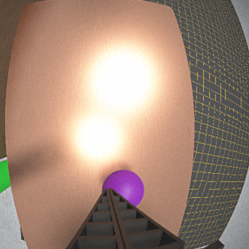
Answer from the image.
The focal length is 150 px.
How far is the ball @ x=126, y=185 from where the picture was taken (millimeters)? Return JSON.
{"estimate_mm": 157}

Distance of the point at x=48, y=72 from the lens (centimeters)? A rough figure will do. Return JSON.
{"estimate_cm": 19}

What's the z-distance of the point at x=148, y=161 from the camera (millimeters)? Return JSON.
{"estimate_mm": 217}

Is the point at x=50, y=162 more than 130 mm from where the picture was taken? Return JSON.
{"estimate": true}

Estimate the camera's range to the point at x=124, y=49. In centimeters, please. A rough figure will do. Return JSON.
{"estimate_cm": 21}

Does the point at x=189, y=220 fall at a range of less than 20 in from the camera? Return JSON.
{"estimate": true}

